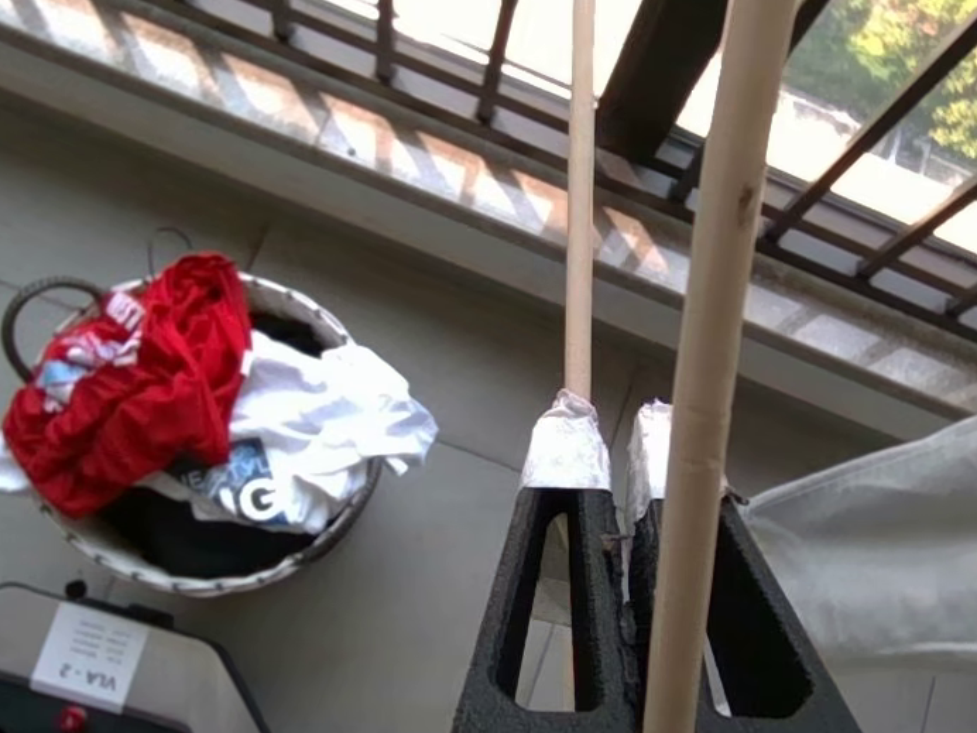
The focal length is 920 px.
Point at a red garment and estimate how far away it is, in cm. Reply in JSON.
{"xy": [147, 411], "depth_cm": 86.8}
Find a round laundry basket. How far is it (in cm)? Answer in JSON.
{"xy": [280, 302], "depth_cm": 102.0}
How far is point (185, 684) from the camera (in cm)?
100.1
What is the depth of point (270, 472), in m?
0.964
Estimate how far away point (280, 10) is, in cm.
101.8
